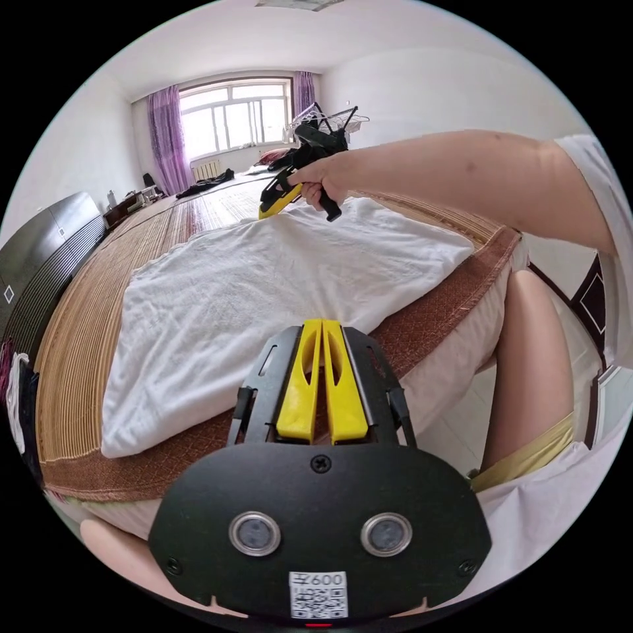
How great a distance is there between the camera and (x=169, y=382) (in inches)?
6.09

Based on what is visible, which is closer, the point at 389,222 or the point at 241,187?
the point at 389,222

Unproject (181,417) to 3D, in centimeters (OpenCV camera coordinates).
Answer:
(-12.8, 8.7, 13.3)

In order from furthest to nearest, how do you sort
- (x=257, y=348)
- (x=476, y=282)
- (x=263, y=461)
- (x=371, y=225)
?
(x=371, y=225)
(x=476, y=282)
(x=257, y=348)
(x=263, y=461)

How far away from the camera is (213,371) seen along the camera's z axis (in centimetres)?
16.6

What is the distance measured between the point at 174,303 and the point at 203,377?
0.145 metres

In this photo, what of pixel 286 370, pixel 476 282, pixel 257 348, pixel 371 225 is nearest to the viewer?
pixel 286 370

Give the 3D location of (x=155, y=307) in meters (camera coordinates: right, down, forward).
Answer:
(-0.252, -0.025, 0.223)

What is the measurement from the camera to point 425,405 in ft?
0.554

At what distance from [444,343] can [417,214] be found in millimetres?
431

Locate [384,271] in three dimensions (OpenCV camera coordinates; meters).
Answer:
(0.092, -0.074, 0.256)

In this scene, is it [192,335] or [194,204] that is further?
[194,204]

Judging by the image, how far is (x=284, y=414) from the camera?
69mm

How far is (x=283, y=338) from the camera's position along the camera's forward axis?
0.352ft

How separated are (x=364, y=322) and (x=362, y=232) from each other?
0.764 feet

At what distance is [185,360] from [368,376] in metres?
0.192

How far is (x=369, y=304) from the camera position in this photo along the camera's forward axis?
0.214 meters

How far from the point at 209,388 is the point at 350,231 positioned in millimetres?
354

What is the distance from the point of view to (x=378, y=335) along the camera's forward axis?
191 millimetres

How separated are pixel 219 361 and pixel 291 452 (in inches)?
6.11

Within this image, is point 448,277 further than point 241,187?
No

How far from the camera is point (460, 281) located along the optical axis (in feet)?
0.815

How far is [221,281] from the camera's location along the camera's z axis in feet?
0.825
